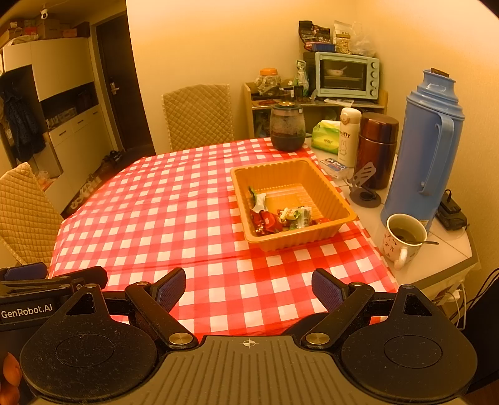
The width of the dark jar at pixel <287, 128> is 12.2 centimeters.
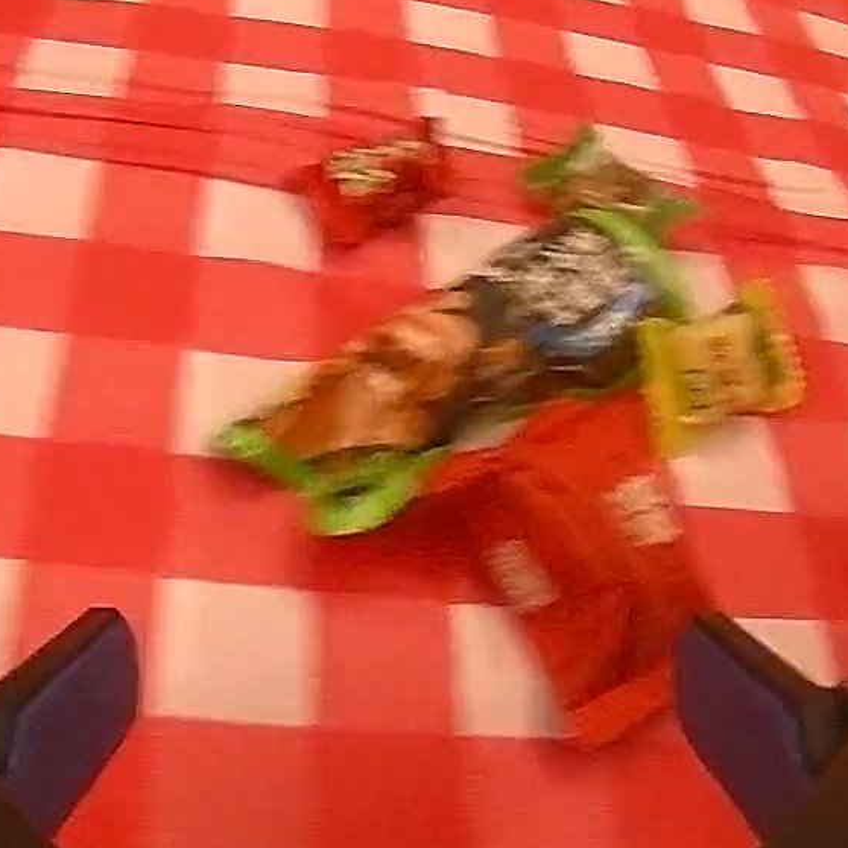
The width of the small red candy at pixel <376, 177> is 2.2 centimeters.
